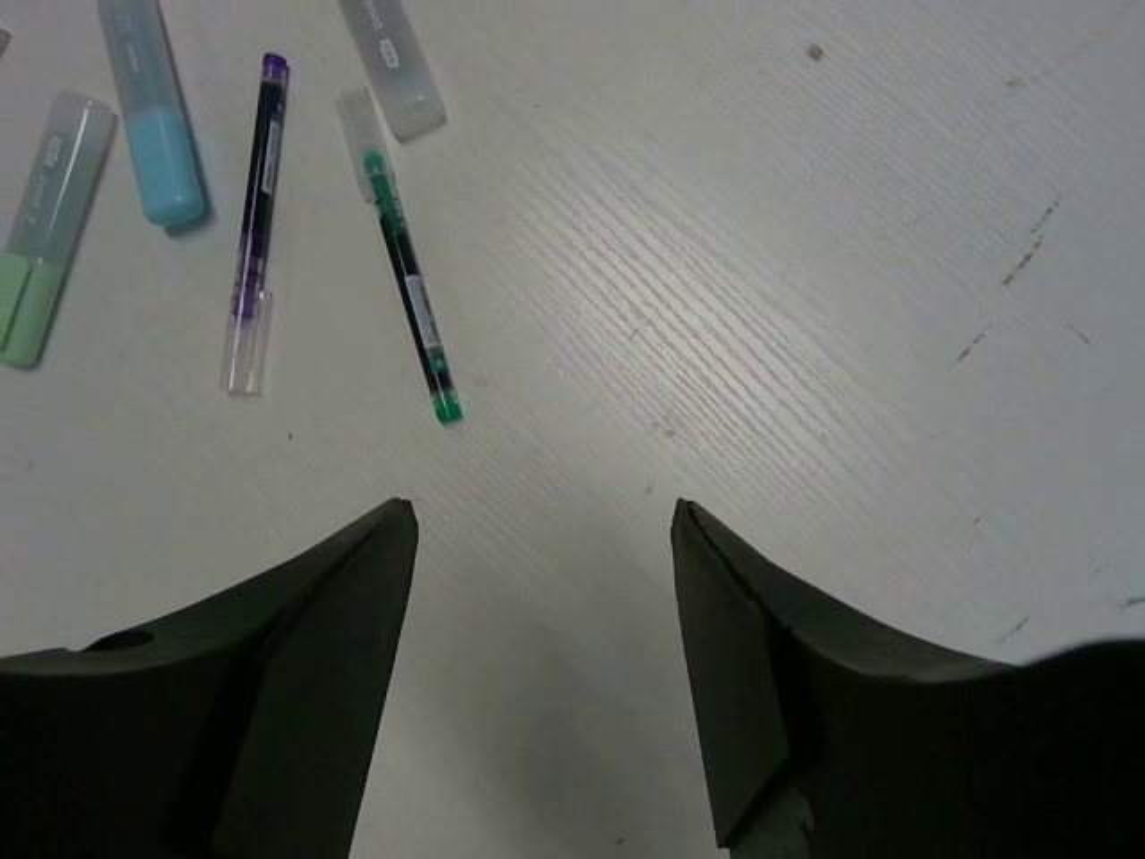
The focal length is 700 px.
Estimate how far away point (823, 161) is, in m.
0.267
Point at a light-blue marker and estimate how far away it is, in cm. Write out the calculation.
Pixel: (156, 129)
Edges: (123, 116), (181, 103)
Size in the image = sqrt((181 - 123)^2 + (116 - 103)^2) = 59 px
Actual size: about 2.3 cm
Depth = focal length * actual size / size in the image = 700 * 2.3 / 59 = 27.3 cm
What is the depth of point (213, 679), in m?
0.067
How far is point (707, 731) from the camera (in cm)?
11.9
